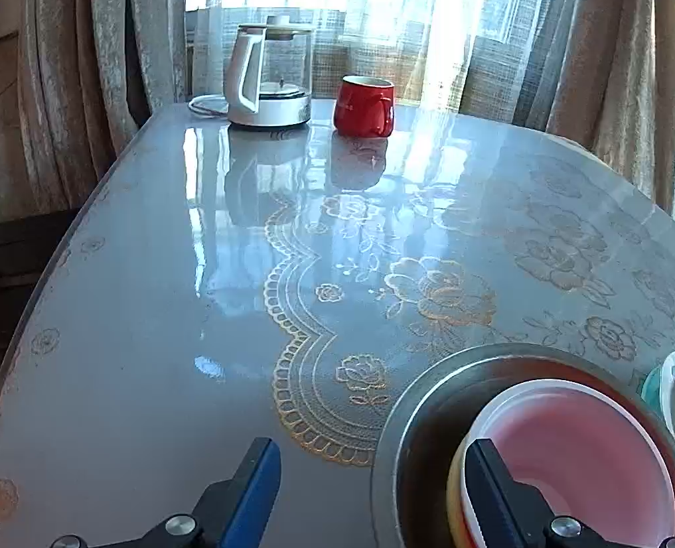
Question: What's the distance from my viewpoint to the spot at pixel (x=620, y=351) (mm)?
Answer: ~288 mm

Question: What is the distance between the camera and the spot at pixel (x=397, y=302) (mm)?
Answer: ~307 mm

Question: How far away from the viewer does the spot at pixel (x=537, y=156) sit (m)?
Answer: ~0.701 m

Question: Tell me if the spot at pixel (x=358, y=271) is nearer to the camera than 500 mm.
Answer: yep

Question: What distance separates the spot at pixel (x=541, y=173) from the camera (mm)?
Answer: ~618 mm

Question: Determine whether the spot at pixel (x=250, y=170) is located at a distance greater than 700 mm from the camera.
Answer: nope

